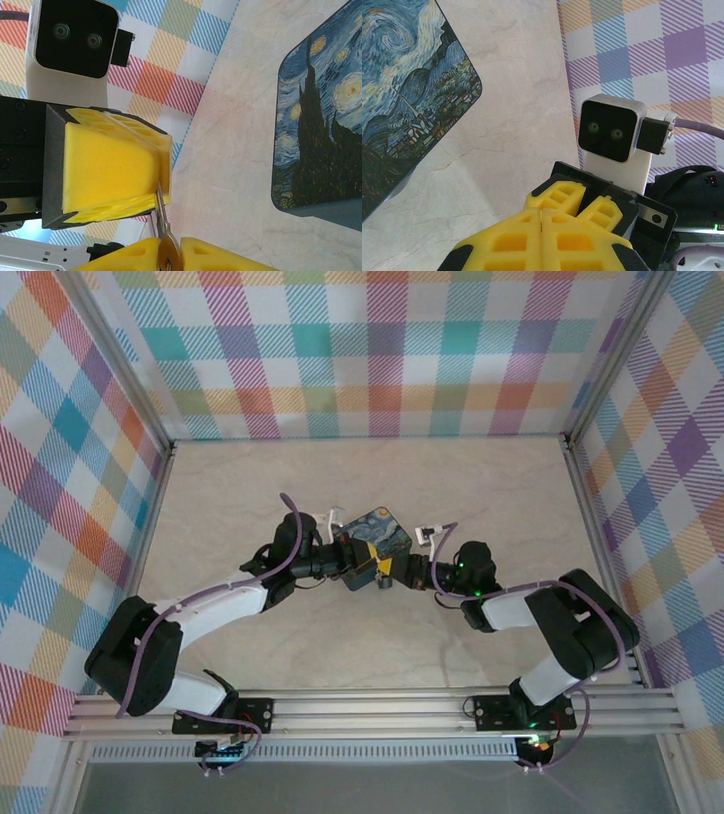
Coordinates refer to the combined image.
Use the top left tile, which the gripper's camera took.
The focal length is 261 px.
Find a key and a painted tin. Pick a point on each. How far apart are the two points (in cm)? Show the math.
Key: pixel (168, 259), depth: about 9.0 cm
Painted tin: pixel (328, 125), depth: about 14.5 cm
Gap across the image: about 10.5 cm
Depth gap = 14.5 - 9.0 = 5.5 cm
Straight-line distance = sqrt(gap across the image^2 + depth gap^2) = sqrt(10.5^2 + 5.5^2) = 11.9 cm
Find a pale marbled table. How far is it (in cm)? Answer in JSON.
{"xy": [235, 191], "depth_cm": 36.0}
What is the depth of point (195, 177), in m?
0.521
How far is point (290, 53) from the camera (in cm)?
20.3
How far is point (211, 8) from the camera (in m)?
0.672
